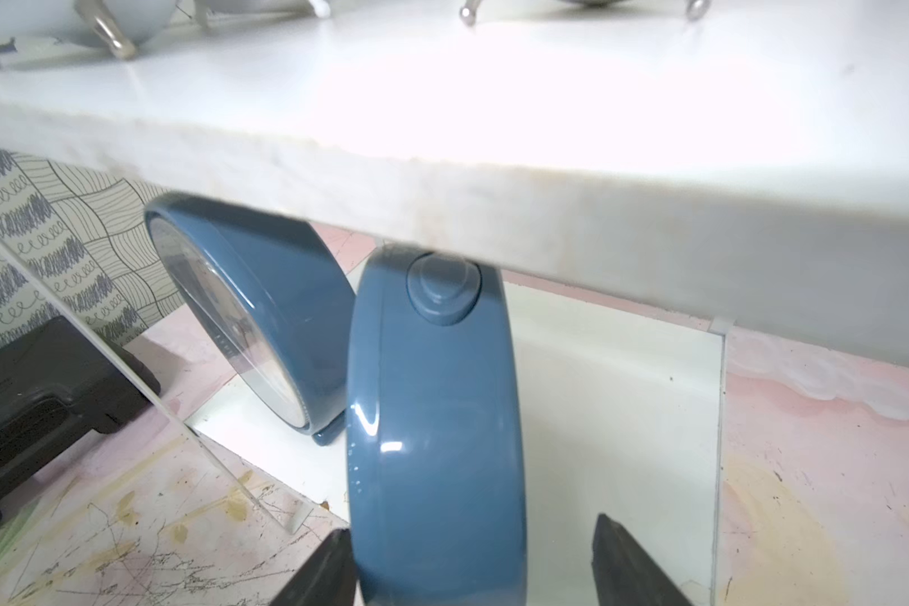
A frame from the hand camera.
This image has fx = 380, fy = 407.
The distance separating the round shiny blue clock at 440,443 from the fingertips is 0.035 m.
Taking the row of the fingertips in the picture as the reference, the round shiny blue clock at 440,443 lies above it.
